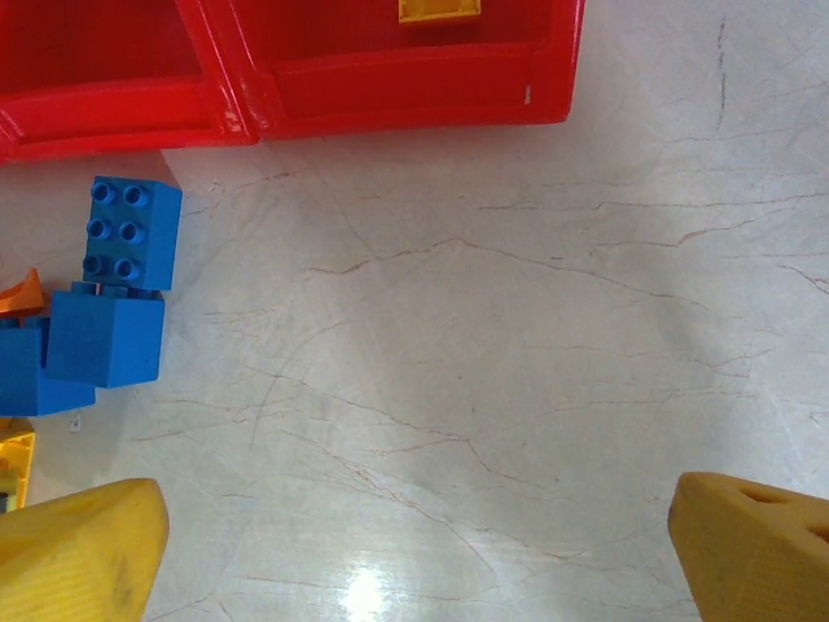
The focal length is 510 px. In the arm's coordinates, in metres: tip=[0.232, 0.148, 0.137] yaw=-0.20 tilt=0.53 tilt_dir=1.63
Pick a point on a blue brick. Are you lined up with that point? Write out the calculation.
Blue brick: at (30, 394)
Going straight down, the gripper lands at: (458, 409)
Error right in the image ≈ -0.181 m
Error up in the image ≈ 0.008 m
Image right, in the arm's axes = (cos(yaw), sin(yaw)) = (cos(-0.20), sin(-0.20)) = (0.980, -0.199)
Image up, in the arm's axes = (-sin(yaw), cos(yaw)) = (0.199, 0.980)
Move = error right * image right + error up * image up = -0.181 * (0.980, -0.199) + 0.008 * (0.199, 0.980) = (-0.176, 0.044) m
Target = tip + move = (0.232, 0.148) + (-0.176, 0.044) = (0.056, 0.192) m
Length of the move = sqrt((-0.176)^2 + 0.044^2) = 0.181 m
Lined up (within 0.02 m)? 0.181 >= 0.02, so no
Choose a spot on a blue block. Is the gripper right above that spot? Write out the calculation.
Blue block: at (136, 213)
Going straight down, the gripper lands at: (458, 409)
Error right in the image ≈ -0.138 m
Error up in the image ≈ 0.087 m
Image right, in the arm's axes = (cos(yaw), sin(yaw)) = (cos(-0.20), sin(-0.20)) = (0.980, -0.199)
Image up, in the arm's axes = (-sin(yaw), cos(yaw)) = (0.199, 0.980)
Move = error right * image right + error up * image up = -0.138 * (0.980, -0.199) + 0.087 * (0.199, 0.980) = (-0.118, 0.113) m
Target = tip + move = (0.232, 0.148) + (-0.118, 0.113) = (0.114, 0.261) m
Length of the move = sqrt((-0.118)^2 + 0.113^2) = 0.163 m
Lined up (within 0.02 m)? 0.163 >= 0.02, so no
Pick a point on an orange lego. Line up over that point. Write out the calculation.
Orange lego: at (23, 301)
Going straight down, the gripper lands at: (458, 409)
Error right in the image ≈ -0.192 m
Error up in the image ≈ 0.049 m
Image right, in the arm's axes = (cos(yaw), sin(yaw)) = (cos(-0.20), sin(-0.20)) = (0.980, -0.199)
Image up, in the arm's axes = (-sin(yaw), cos(yaw)) = (0.199, 0.980)
Move = error right * image right + error up * image up = -0.192 * (0.980, -0.199) + 0.049 * (0.199, 0.980) = (-0.178, 0.086) m
Target = tip + move = (0.232, 0.148) + (-0.178, 0.086) = (0.054, 0.234) m
Length of the move = sqrt((-0.178)^2 + 0.086^2) = 0.198 m
Already lined up (within 0.02 m)? 0.198 >= 0.02, so no
